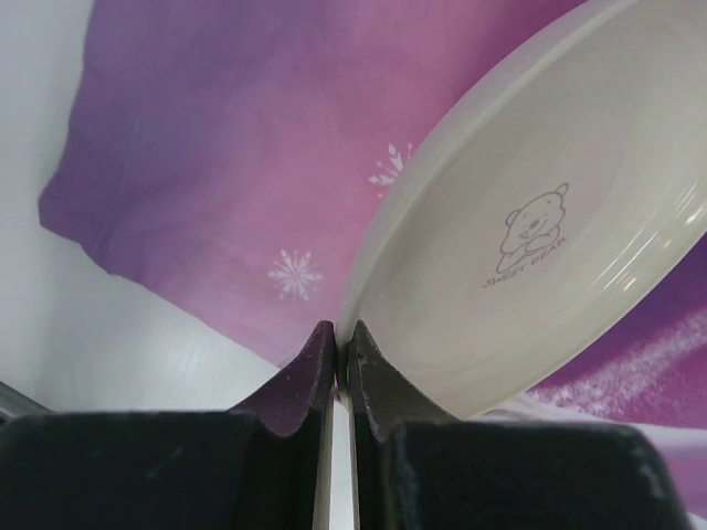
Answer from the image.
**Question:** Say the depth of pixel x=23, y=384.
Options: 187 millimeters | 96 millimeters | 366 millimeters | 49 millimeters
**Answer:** 366 millimeters

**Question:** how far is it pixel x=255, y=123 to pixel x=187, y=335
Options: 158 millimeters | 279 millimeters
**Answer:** 158 millimeters

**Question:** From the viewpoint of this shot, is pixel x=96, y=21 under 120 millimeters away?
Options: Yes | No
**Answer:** No

